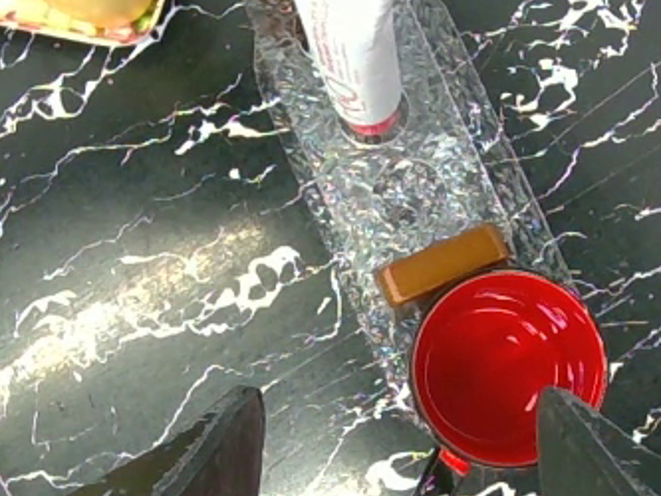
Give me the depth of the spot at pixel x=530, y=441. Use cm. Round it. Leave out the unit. 35
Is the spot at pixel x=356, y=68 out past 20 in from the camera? Nope.
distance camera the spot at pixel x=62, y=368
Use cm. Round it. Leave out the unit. 44
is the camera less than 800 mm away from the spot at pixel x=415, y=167 Yep.
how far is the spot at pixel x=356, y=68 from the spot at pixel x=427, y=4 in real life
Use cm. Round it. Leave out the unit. 19
